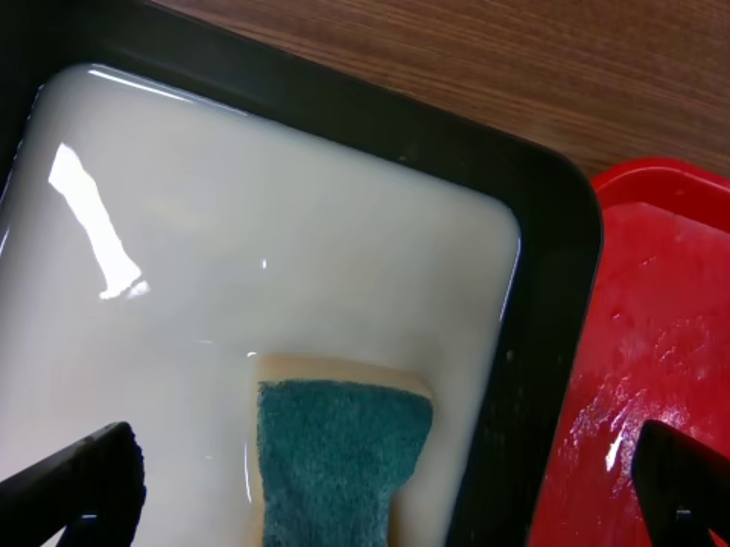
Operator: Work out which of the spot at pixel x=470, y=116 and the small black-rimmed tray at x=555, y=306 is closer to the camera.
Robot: the small black-rimmed tray at x=555, y=306
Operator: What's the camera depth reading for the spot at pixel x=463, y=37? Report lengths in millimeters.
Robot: around 187mm
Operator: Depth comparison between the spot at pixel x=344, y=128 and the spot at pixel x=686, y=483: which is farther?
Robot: the spot at pixel x=344, y=128
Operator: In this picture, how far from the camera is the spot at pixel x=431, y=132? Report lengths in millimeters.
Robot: around 153mm
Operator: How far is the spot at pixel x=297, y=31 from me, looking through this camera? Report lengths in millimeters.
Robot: around 177mm
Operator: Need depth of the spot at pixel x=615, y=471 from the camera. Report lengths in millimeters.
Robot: around 190mm
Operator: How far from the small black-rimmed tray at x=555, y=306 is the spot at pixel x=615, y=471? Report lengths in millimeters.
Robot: around 84mm
